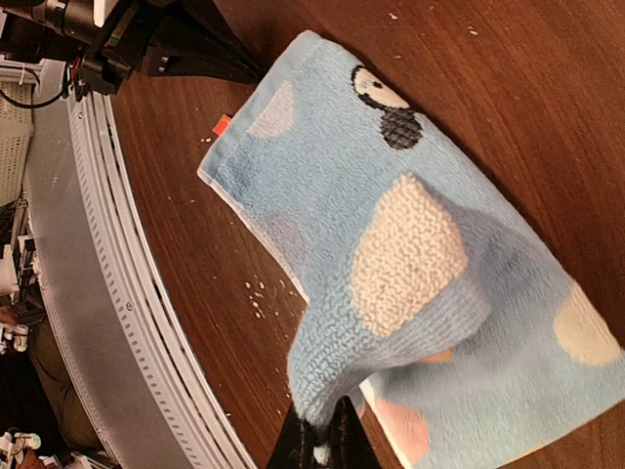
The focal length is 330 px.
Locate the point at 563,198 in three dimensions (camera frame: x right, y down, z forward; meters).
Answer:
(0.121, -0.017, 0.131)

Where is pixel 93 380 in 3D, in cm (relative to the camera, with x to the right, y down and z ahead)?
(-40.7, 26.9, 46.5)

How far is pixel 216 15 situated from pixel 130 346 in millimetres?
368

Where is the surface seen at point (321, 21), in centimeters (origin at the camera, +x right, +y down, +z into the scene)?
(0.3, -13.6, 18.4)

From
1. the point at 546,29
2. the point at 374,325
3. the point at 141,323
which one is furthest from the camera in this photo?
the point at 141,323

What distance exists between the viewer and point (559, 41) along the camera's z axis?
119 mm

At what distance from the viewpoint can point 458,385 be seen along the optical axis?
14.6cm

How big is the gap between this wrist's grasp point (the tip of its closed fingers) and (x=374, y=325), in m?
0.04

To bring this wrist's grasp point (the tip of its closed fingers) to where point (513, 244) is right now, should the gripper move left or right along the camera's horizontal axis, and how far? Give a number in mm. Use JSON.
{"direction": "right", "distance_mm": 86}

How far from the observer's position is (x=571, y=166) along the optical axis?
0.13 m

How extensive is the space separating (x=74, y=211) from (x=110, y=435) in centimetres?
44.8

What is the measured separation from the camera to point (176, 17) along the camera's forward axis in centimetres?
15.8

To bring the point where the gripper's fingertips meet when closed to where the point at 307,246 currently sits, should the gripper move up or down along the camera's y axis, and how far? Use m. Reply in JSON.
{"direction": "up", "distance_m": 0.046}

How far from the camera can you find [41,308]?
0.65 metres

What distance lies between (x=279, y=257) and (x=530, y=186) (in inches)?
5.98

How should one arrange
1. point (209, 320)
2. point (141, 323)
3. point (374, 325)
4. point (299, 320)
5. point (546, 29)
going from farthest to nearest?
point (141, 323)
point (209, 320)
point (299, 320)
point (546, 29)
point (374, 325)

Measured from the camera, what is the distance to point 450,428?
14.8 centimetres

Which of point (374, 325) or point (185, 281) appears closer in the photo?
point (374, 325)

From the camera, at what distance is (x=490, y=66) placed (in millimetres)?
141

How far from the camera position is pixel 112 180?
329 millimetres

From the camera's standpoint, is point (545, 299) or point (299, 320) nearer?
point (545, 299)

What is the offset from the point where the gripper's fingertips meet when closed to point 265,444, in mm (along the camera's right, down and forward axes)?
(-49, 136, 162)

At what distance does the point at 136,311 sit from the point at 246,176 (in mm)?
226

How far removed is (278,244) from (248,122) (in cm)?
8.4

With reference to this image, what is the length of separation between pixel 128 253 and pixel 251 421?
0.715 feet

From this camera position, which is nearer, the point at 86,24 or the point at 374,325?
the point at 374,325

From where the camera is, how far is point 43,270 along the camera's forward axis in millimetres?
552
